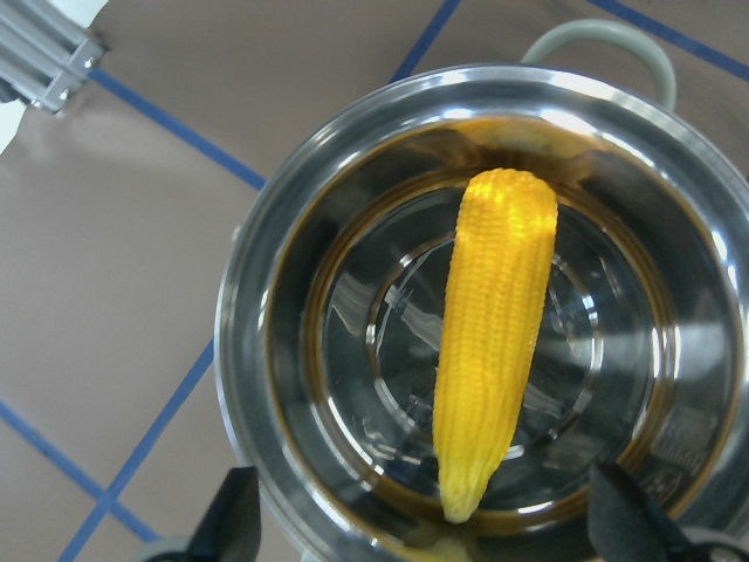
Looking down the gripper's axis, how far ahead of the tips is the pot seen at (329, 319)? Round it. ~6in
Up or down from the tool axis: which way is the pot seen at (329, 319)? up
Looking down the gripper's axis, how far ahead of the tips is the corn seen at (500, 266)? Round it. ~4in
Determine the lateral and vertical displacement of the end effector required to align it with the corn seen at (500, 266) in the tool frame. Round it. right: 2in, up: 2in
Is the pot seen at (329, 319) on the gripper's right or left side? left
